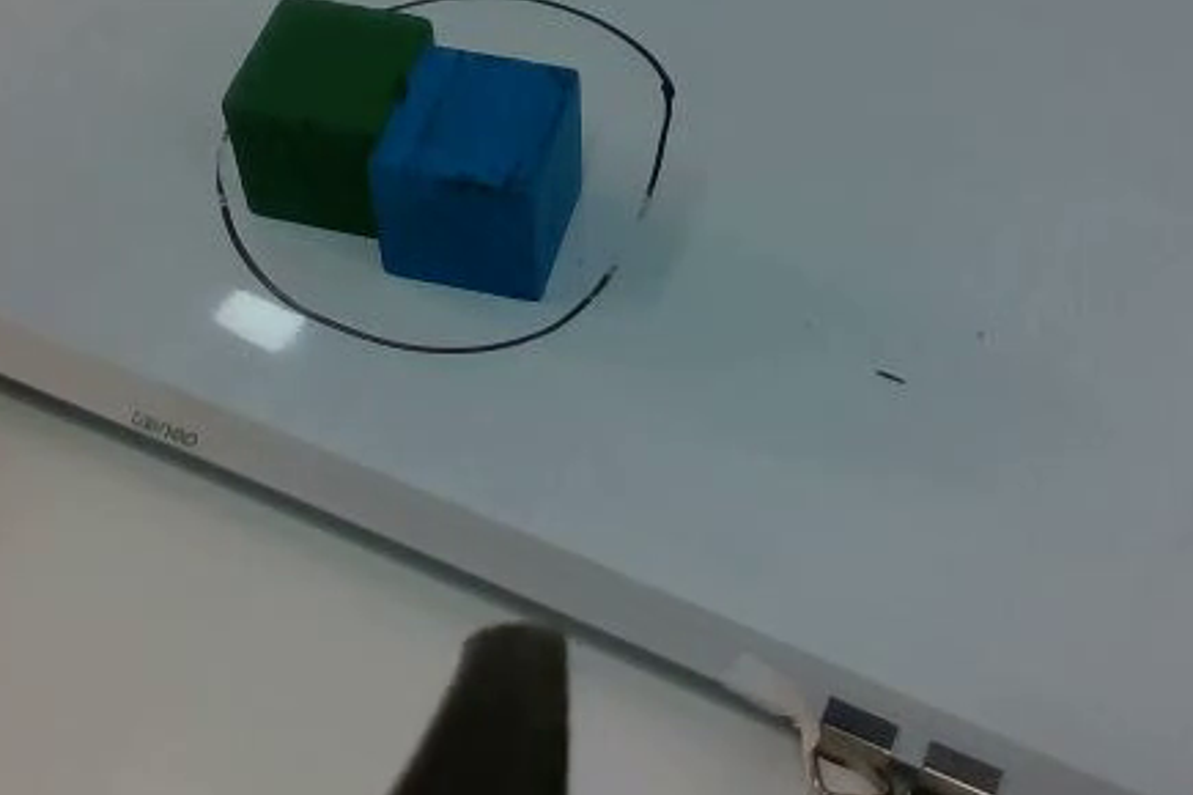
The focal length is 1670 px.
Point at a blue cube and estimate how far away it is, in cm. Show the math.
Position in the image: (473, 171)
Edge pixels: (456, 287), (496, 58)
Apparent span = √((496 − 456)² + (287 − 58)²) = 232 px
Real span ≈ 6.7 cm
Depth = focal length × real span / apparent span = 1670 × 6.7 / 232 = 48.2 cm
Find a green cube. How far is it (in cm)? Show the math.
Position in the image: (314, 94)
Edge pixels: (283, 218), (347, 6)
Apparent span = √((347 − 283)² + (218 − 6)²) = 221 px
Real span ≈ 6.7 cm
Depth = focal length × real span / apparent span = 1670 × 6.7 / 221 = 50.6 cm
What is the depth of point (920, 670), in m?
0.406
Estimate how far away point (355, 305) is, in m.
0.490
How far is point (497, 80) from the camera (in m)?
0.474
